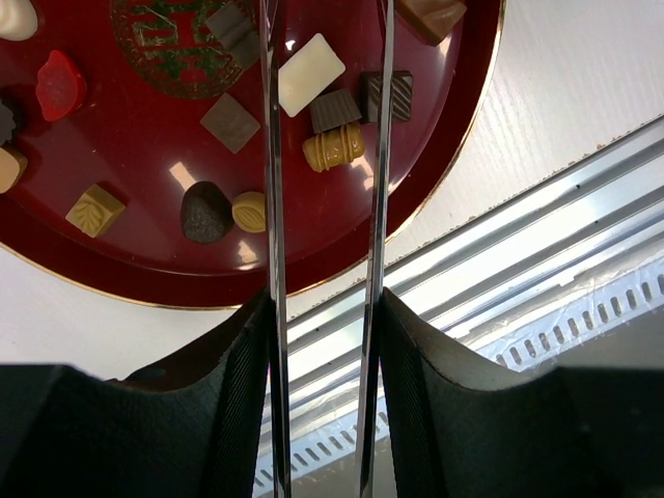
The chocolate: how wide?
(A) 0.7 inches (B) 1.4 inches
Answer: A
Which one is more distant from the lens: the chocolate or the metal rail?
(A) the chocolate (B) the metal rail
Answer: B
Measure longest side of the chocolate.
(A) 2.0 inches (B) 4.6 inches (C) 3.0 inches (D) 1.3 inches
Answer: D
